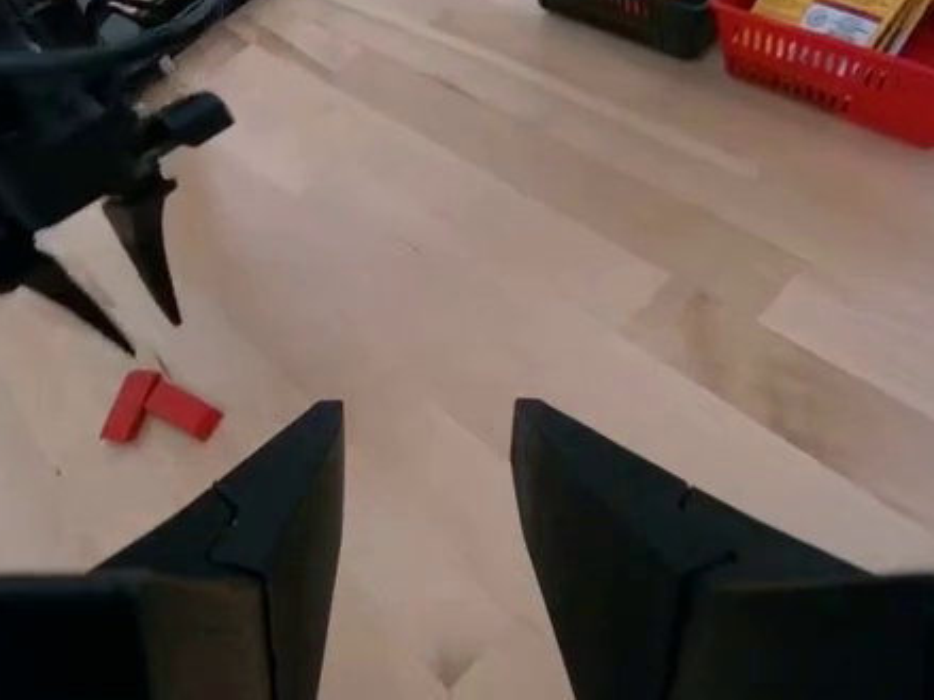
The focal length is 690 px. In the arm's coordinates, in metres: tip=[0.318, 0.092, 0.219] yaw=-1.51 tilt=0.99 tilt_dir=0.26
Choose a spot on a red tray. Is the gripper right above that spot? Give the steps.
Red tray: pixel (907, 94)
Going straight down, the gripper lands at: (557, 650)
Error right in the picture ≈ 0.223 m
Error up in the picture ≈ 0.254 m
Picture right, in the arm's axes = (cos(yaw), sin(yaw)) = (cos(-1.51), sin(-1.51)) = (0.061, -0.998)
Picture up, in the arm's axes = (-sin(yaw), cos(yaw)) = (0.998, 0.061)
Move = error right * picture right + error up * picture up = 0.223 * (0.061, -0.998) + 0.254 * (0.998, 0.061) = (0.267, -0.207) m
Goal = tip + move = (0.318, 0.092) + (0.267, -0.207) = (0.585, -0.115) m
Distance to move = sqrt(0.267^2 + (-0.207)^2) = 0.338 m
Lined up (within 0.02 m)? 0.338 >= 0.02, so no
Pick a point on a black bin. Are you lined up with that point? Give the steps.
Black bin: pixel (664, 30)
Going straight down, the gripper lands at: (557, 650)
Error right in the picture ≈ 0.125 m
Error up in the picture ≈ 0.364 m
Picture right, in the arm's axes = (cos(yaw), sin(yaw)) = (cos(-1.51), sin(-1.51)) = (0.061, -0.998)
Picture up, in the arm's axes = (-sin(yaw), cos(yaw)) = (0.998, 0.061)
Move = error right * picture right + error up * picture up = 0.125 * (0.061, -0.998) + 0.364 * (0.998, 0.061) = (0.371, -0.103) m
Goal = tip + move = (0.318, 0.092) + (0.371, -0.103) = (0.689, -0.011) m
Distance to move = sqrt(0.371^2 + (-0.103)^2) = 0.385 m
Lined up (within 0.02 m)? 0.385 >= 0.02, so no
